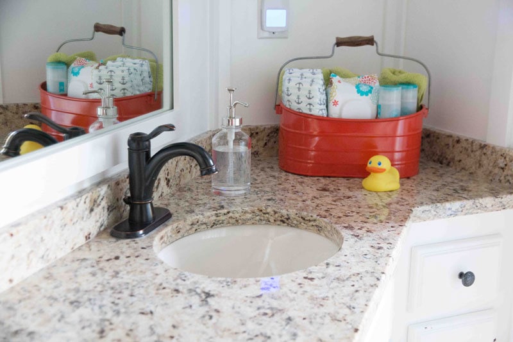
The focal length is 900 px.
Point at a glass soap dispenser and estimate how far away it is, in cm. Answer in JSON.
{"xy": [231, 154], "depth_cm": 183.4}
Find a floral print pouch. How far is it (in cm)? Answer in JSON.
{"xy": [353, 97], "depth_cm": 194.7}
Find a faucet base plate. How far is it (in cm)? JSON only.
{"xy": [140, 229], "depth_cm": 155.8}
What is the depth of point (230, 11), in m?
2.05
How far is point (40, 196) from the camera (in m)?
1.41
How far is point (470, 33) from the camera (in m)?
2.02
